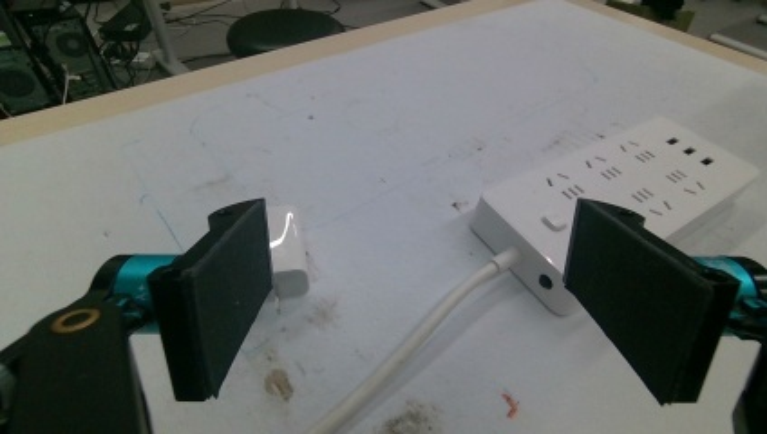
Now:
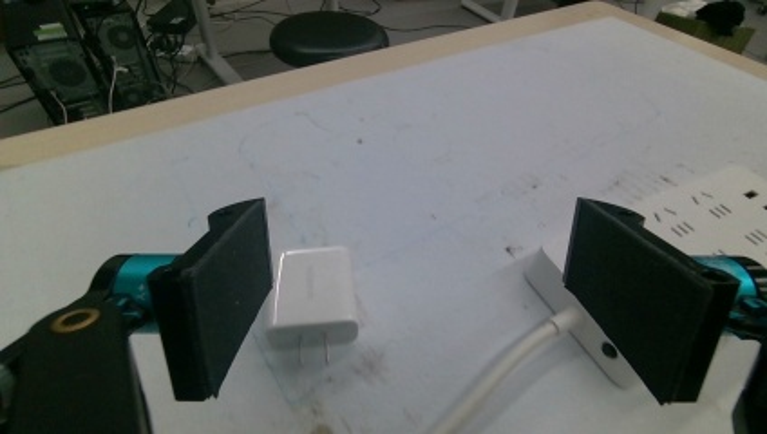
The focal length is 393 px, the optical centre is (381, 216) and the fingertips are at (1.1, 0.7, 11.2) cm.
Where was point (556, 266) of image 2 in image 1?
[500, 216]
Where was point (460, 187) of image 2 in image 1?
[408, 153]
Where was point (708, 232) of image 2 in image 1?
[633, 174]
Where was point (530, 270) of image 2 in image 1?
[475, 221]
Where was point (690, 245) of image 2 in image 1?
[618, 187]
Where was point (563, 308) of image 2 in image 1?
[504, 249]
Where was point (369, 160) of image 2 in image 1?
[320, 133]
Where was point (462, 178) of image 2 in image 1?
[410, 145]
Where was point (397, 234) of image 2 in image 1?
[347, 197]
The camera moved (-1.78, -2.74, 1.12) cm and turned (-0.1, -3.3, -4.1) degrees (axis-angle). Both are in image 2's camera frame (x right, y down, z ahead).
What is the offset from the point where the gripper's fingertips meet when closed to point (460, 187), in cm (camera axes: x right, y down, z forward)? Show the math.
Same point in image 1: (408, 153)
Lens distortion: small
Corrected for the turn = (408, 153) rotated by (0.1, 3.3, 4.1) degrees = (435, 155)
Parallax in y = 155 − 187 = -32 px
Pixels from centre = 155 − 216 = -61 px
Depth = (focal length × move down − pixels from centre × move ahead) / parallax = (393 × (-2.74) − (-61) × 1.12) / (-32) = (-1076.82 − (-68.32)) / (-32) = -1008.5 / (-32) = 31.5 cm
Right of the camera = (x − centre x) × depth / focal length = (460 − 381) × 31.5 / 393 = 6.3 cm
Down from the camera = (y − centre y) × depth / focal length = (187 − 216) × 31.5 / 393 = -2.3 cm
Offset = (right, down, depth) − fingertips = (6.3, -2.3, 31.5) − (1.1, 0.7, 11.2) = (5.2, -3.0, 20.3) cm
Would the fingertips close on that exact spot? no
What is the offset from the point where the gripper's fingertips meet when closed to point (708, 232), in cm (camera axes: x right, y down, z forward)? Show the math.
Same point in image 1: (633, 174)
Lens distortion: small
Corrected for the turn = (633, 174) rotated by (0.1, 3.3, 4.1) degrees = (669, 191)
Parallax in y = 191 − 232 = -41 px
Pixels from centre = 191 − 216 = -25 px
Depth = (focal length × move down − pixels from centre × move ahead) / parallax = (393 × (-2.74) − (-25) × 1.12) / (-41) = (-1076.82 − (-28)) / (-41) = -1048.82 / (-41) = 25.6 cm
Right of the camera ≈ 21.5 cm
Down from the camera ≈ 1.1 cm
Offset = (right, down, depth) − fingertips = (21.5, 1.1, 25.6) − (1.1, 0.7, 11.2) = (20.4, 0.4, 14.4) cm
Would the fingertips close on that exact spot? no
